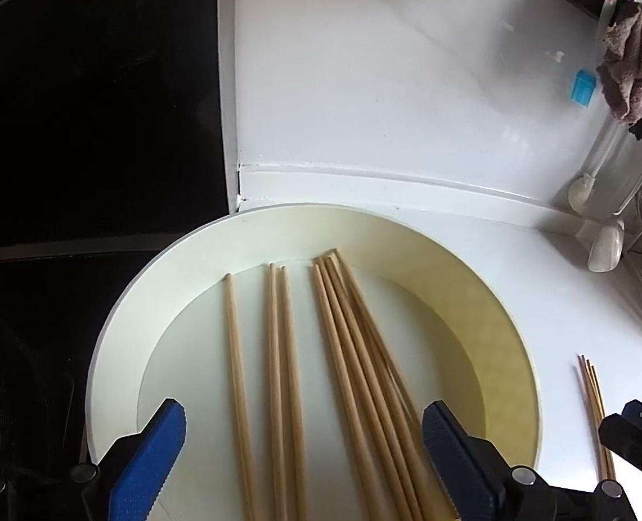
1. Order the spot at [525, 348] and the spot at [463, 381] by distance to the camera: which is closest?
the spot at [525, 348]
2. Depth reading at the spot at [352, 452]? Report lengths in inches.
7.9 inches
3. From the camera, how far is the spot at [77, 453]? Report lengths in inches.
7.2 inches
